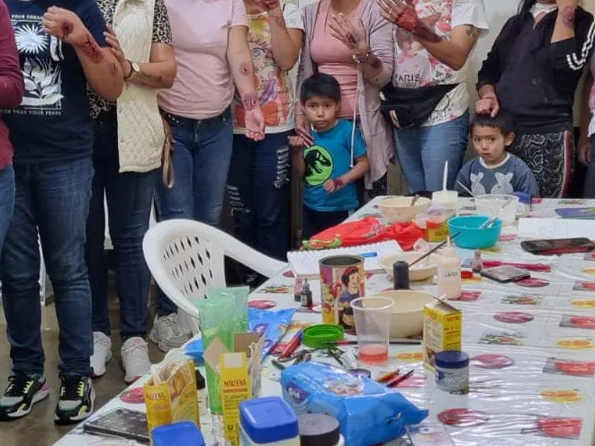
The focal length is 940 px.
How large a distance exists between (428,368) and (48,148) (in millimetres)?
1497

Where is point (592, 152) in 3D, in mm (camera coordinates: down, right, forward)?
(-267, 1116, 3469)

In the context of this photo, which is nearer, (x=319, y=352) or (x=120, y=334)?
(x=319, y=352)

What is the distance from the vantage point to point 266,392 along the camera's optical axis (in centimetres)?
153

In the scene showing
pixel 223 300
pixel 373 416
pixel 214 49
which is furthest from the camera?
pixel 214 49

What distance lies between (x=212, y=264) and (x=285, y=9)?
4.58 ft

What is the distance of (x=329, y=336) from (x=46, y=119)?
132 cm

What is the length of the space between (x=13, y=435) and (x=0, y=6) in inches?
50.6

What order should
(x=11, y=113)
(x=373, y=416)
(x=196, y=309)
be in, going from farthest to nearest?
(x=11, y=113) > (x=196, y=309) > (x=373, y=416)

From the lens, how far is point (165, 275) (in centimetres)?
226

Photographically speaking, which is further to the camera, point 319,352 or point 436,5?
point 436,5

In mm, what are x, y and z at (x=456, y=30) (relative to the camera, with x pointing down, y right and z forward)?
(-719, 594, 3420)

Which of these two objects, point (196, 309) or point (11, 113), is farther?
point (11, 113)

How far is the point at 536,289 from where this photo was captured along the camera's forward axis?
206cm

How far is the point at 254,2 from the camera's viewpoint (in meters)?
3.53

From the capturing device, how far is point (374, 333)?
173 centimetres

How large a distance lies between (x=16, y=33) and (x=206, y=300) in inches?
54.2

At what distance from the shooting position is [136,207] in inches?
126

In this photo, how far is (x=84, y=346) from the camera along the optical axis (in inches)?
117

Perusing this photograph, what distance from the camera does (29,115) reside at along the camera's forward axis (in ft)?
8.75

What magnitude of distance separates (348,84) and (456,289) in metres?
1.71

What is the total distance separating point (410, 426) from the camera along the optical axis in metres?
1.39

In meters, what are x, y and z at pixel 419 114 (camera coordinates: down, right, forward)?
(-0.42, 0.47, 3.56)
